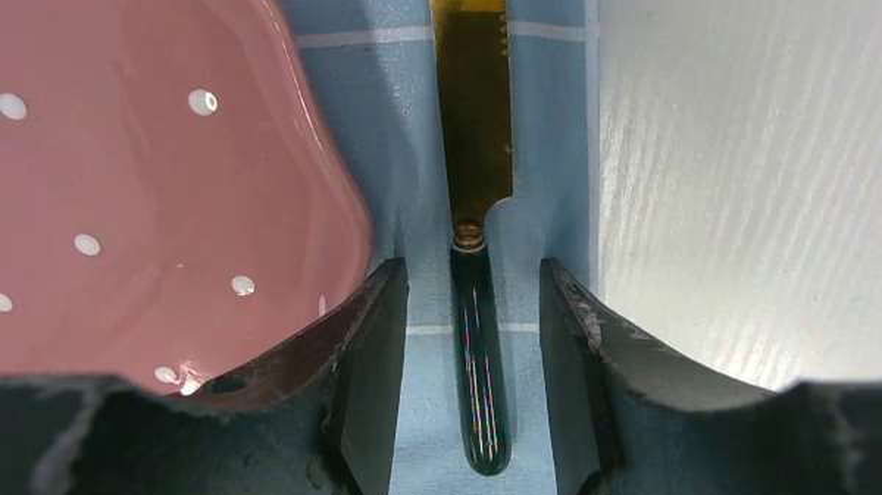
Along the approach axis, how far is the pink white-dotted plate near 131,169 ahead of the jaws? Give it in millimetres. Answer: The pink white-dotted plate near 131,169: 10 millimetres.
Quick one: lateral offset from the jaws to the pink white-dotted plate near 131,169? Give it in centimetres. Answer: 7.9 centimetres left, roughly.
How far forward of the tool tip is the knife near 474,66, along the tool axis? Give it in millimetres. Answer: I'd say 21 millimetres.
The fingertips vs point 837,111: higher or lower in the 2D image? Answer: In the 2D image, the fingertips appear lower than point 837,111.
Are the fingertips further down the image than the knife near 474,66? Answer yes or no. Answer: Yes.
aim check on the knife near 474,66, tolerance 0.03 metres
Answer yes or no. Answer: no
